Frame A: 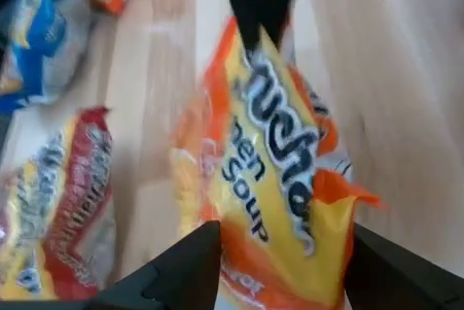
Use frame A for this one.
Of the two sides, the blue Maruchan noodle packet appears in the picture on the left.
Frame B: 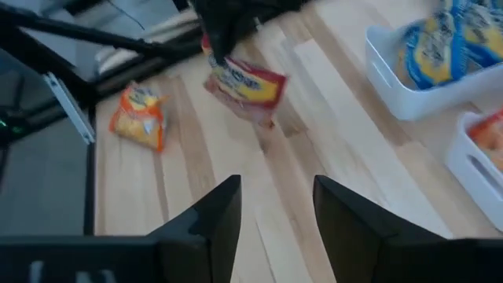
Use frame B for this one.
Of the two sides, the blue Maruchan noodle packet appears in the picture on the right.
